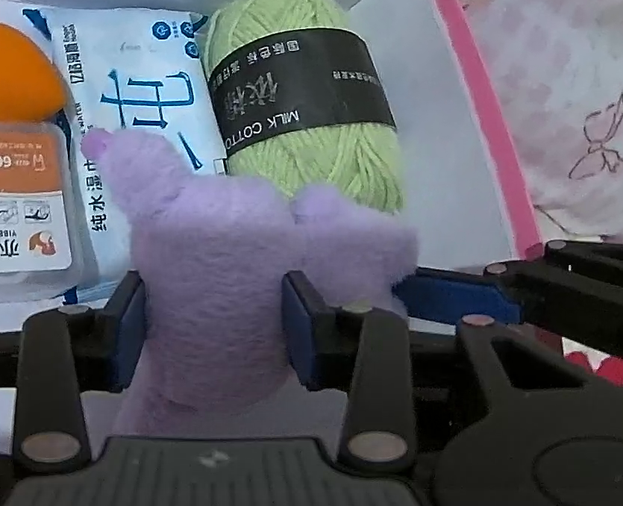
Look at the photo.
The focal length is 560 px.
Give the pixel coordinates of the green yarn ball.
[304, 101]
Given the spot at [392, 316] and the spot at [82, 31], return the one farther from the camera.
the spot at [82, 31]
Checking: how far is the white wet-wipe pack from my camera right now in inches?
approximately 7.9 in
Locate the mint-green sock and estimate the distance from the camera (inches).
I don't see a mint-green sock.
